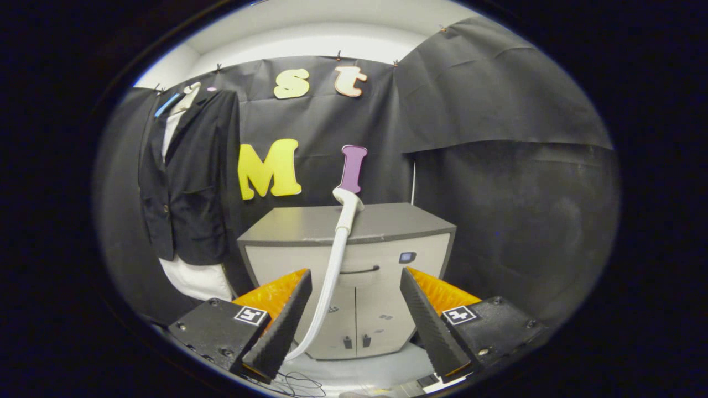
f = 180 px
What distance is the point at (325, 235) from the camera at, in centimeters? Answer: 34.9 centimeters
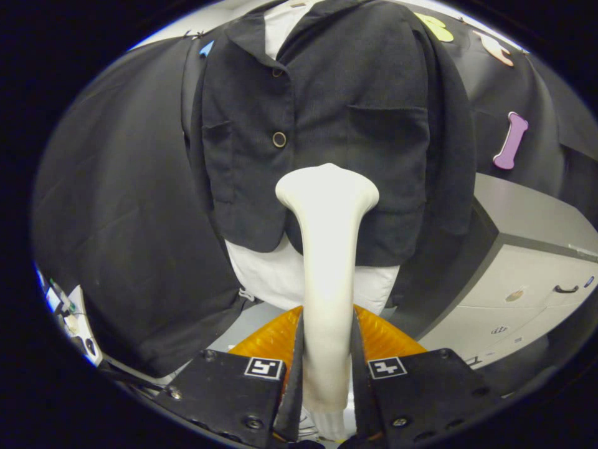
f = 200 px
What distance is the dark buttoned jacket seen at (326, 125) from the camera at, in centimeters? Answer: 21.7 centimeters
